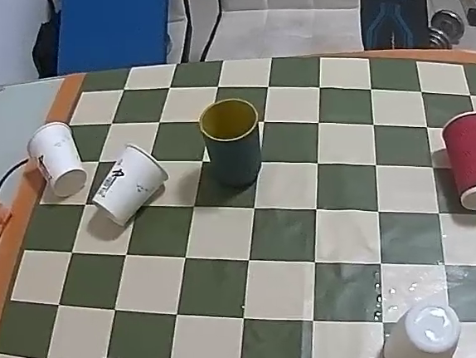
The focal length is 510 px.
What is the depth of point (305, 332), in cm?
55.8
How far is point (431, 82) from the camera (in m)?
0.771
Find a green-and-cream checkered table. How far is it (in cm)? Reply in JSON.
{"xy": [225, 324], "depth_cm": 56.1}
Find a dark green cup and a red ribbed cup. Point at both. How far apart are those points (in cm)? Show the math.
Dark green cup: at (230, 141), depth ~ 57.7 cm
Red ribbed cup: at (475, 159), depth ~ 61.0 cm
Offset in the image plane ~ 29.7 cm
Depth offset = 61.0 - 57.7 = 3.3 cm
Distance = sqrt(offset in the image plane**2 + depth offset**2) = sqrt(29.7**2 + 3.3**2) = 29.9 cm
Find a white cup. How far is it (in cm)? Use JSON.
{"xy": [421, 344], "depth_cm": 46.5}
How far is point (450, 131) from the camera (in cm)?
64.5
